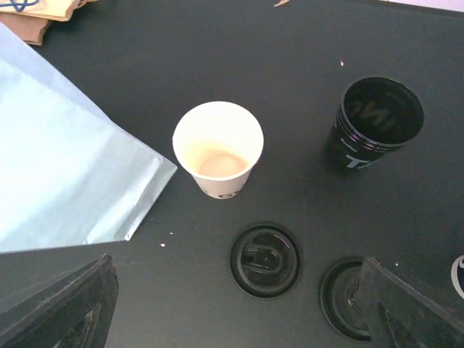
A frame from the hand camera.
The distance between the lens and the dark cup at pixel (x=380, y=114) is 0.350m.
For the lid at pixel (x=264, y=257), the width is 0.081m.
Of the two, the lid at pixel (x=264, y=257) and the light blue paper bag, the one nearest the camera is the light blue paper bag.
